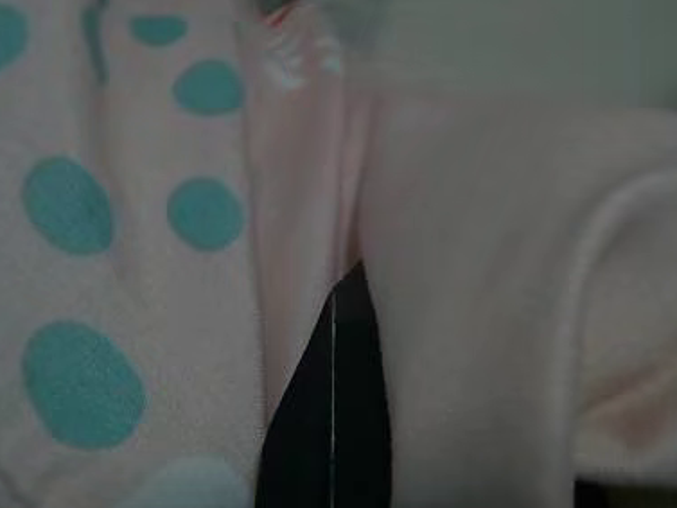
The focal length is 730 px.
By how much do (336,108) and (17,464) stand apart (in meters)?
0.070

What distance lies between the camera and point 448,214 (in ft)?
0.276

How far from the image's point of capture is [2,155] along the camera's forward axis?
9.7 cm

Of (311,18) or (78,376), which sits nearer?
(78,376)

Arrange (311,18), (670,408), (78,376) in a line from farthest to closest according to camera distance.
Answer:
(311,18) > (78,376) > (670,408)

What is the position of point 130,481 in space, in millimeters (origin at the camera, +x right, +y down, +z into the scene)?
(-23, 25, 81)

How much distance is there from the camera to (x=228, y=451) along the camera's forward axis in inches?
3.23

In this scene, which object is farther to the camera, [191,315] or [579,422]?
[191,315]

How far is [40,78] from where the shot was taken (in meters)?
0.104

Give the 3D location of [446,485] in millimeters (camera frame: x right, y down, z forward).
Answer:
(9, 19, 63)

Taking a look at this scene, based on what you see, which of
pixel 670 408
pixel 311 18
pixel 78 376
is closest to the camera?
pixel 670 408

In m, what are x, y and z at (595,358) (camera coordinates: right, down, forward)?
(0.023, 0.009, 0.067)

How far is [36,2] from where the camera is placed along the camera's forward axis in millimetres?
112

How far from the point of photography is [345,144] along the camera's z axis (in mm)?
114

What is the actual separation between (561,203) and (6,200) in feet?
0.228

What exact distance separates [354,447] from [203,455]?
0.021m

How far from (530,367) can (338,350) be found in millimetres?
24

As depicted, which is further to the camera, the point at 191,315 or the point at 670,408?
the point at 191,315

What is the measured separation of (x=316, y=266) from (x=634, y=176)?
44 millimetres

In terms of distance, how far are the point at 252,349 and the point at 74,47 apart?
5.6cm

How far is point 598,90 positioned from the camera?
70.1cm

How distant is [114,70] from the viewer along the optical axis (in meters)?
0.113

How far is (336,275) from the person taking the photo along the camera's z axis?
99 millimetres
